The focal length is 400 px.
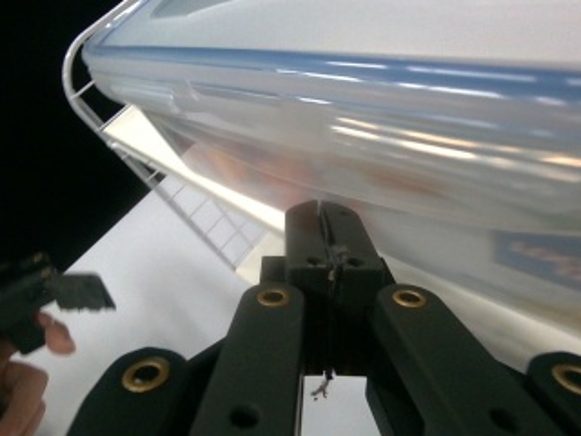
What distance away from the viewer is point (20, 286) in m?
0.23

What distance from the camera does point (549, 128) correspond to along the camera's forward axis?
0.05 meters

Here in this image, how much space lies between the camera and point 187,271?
43.4 centimetres

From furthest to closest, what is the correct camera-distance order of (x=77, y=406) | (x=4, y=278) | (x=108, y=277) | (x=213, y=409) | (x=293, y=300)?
(x=108, y=277)
(x=77, y=406)
(x=4, y=278)
(x=293, y=300)
(x=213, y=409)

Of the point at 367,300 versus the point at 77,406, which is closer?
the point at 367,300

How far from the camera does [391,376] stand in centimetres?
7.2

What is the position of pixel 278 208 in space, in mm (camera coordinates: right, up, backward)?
(-5, 4, -159)

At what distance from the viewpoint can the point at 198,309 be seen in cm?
39.5

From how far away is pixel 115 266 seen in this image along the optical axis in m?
0.49

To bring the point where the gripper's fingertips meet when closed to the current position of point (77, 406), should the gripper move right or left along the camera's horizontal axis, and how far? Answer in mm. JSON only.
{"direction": "left", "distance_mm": 215}

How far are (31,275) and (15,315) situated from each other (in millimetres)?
25

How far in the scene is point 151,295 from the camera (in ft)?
1.42

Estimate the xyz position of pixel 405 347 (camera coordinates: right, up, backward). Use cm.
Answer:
(1.7, -2.0, -6.0)

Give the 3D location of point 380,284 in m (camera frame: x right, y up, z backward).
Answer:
(0.018, -0.013, -0.079)

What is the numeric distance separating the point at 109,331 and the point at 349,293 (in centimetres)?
41.7

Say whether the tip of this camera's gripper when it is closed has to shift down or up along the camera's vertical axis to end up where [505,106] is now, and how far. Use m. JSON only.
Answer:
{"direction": "up", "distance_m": 0.022}

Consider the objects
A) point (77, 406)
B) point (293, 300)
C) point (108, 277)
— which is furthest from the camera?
point (108, 277)

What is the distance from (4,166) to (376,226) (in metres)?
0.56

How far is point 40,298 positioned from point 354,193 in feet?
0.74

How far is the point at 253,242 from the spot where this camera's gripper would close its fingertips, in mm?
298

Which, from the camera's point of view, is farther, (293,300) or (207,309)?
(207,309)

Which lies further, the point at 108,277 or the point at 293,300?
the point at 108,277

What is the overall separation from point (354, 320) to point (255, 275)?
0.30 meters

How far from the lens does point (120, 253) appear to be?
19.70 inches

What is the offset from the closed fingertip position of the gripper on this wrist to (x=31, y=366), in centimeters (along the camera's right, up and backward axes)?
(-18.6, -9.7, -15.6)

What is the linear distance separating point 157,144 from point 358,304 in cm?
17.5

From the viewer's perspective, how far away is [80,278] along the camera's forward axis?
8.97 inches
